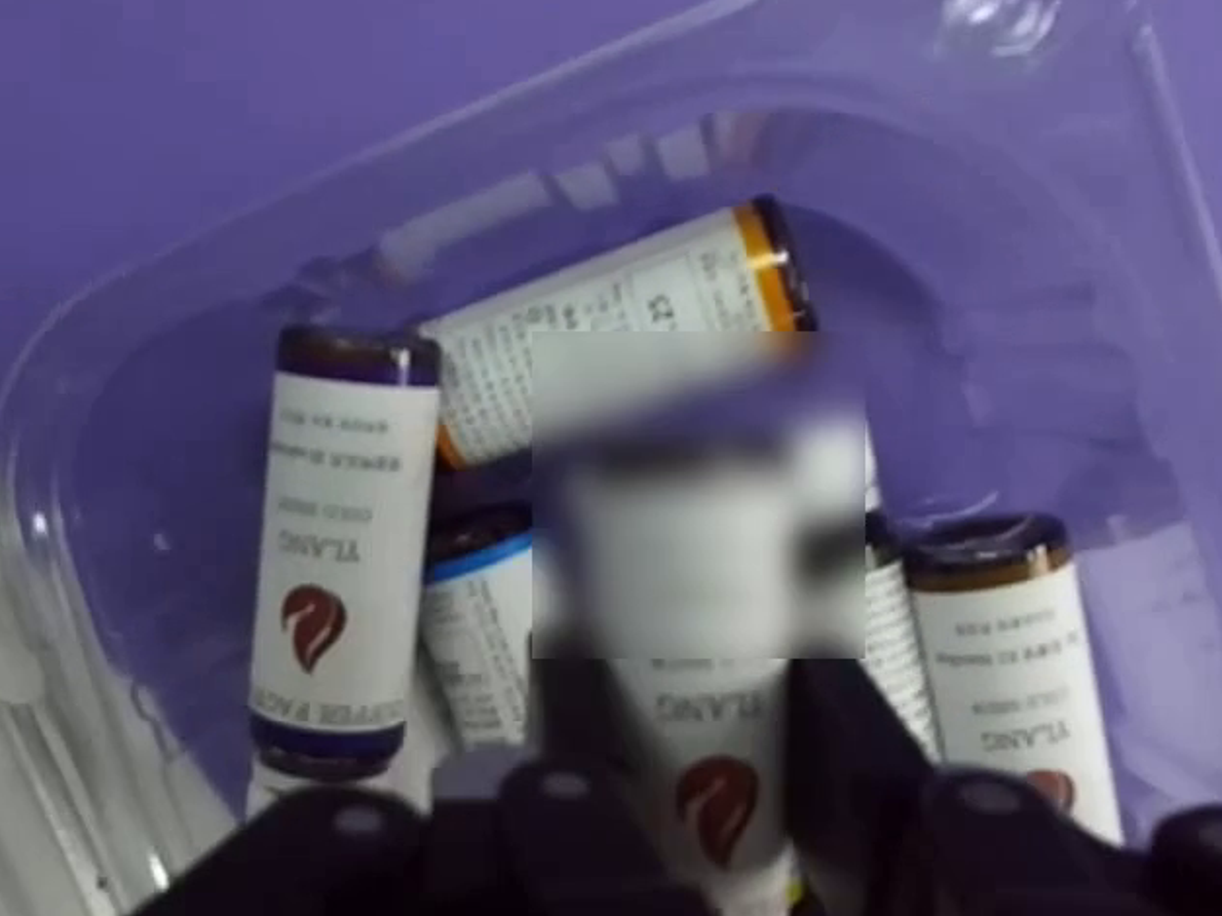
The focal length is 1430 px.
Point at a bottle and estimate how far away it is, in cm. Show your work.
Pixel: (351, 392)
Edge pixels: (260, 548), (421, 563)
Size in pixels = sqrt((421 - 260)**2 + (563 - 548)**2) = 162 px
Physical size ~ 2.3 cm
Distance = focal length * physical size / size in pixels = 1430 * 2.3 / 162 = 20.3 cm
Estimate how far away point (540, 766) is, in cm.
13.1
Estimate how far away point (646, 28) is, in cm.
22.3
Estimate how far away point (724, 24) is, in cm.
22.1
